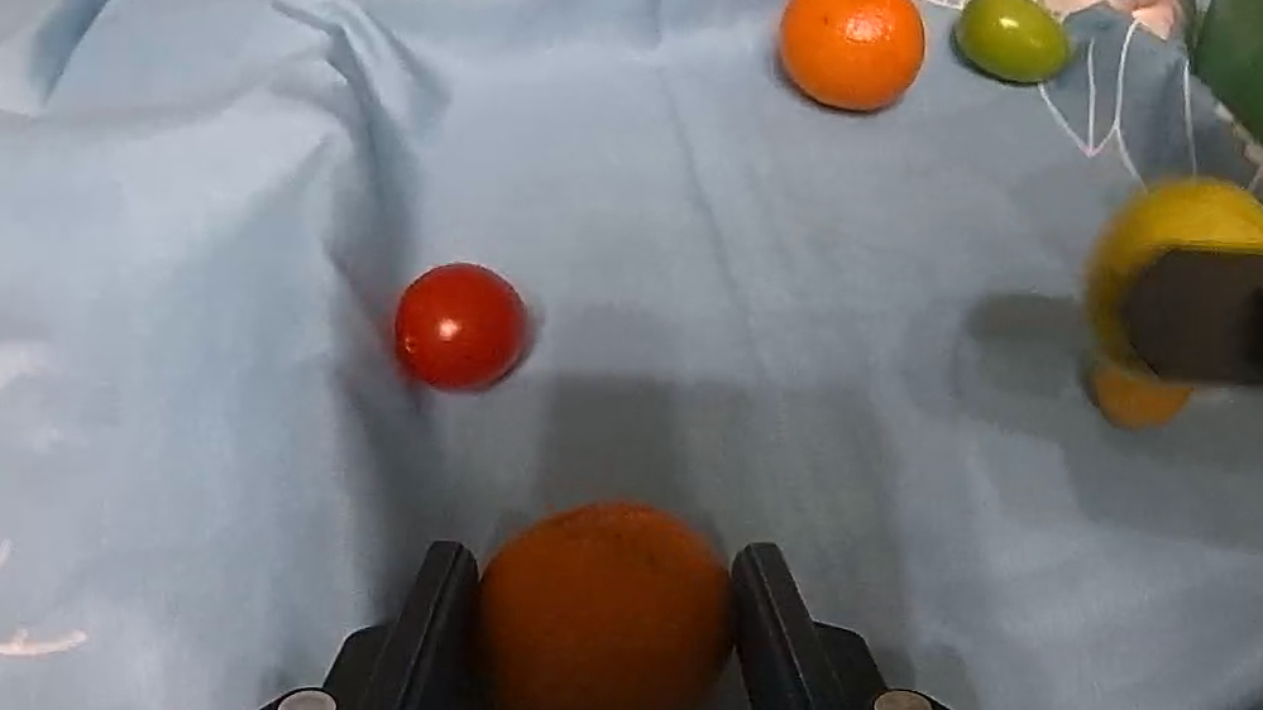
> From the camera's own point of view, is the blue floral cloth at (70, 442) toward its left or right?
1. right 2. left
2.
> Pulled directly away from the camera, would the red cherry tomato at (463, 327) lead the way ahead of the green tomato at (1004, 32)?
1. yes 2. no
2.
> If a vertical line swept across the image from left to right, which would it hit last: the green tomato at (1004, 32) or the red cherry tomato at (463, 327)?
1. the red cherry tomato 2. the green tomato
2.
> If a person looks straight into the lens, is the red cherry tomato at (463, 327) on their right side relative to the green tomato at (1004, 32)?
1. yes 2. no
1.
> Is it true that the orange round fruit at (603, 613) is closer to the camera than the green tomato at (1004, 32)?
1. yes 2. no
1.
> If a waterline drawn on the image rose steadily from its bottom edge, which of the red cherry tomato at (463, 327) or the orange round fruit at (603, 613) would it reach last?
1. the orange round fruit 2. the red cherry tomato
2.
